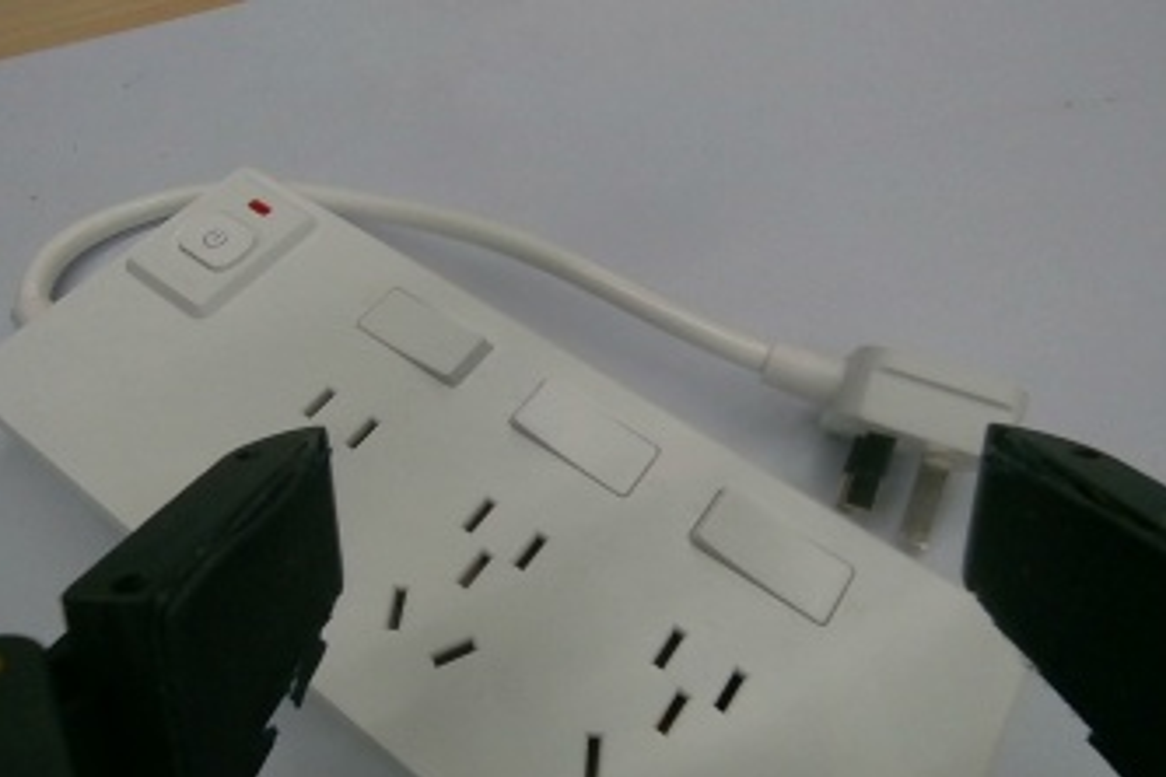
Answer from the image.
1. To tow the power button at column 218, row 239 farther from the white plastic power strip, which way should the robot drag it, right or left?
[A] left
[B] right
[A]
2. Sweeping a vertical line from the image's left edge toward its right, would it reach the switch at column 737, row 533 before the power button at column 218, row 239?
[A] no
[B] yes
[A]
